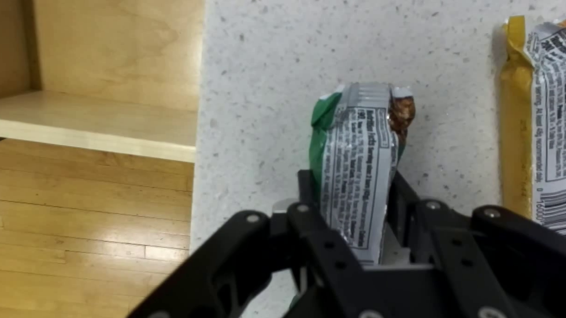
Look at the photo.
larger camera distance point (x=272, y=127) or point (x=152, y=220)	Point (x=152, y=220)
point (x=468, y=101) range from camera	162 mm
estimated 3D distance, point (x=55, y=51) to point (x=326, y=117)	271 mm
point (x=551, y=239) depth	106 mm
point (x=207, y=146) z-depth	168 mm
point (x=55, y=51)/point (x=326, y=117) closer to camera	Point (x=326, y=117)
dist point (x=272, y=127) to point (x=468, y=101)	94 mm
true distance point (x=551, y=239) to point (x=207, y=146)	139 mm
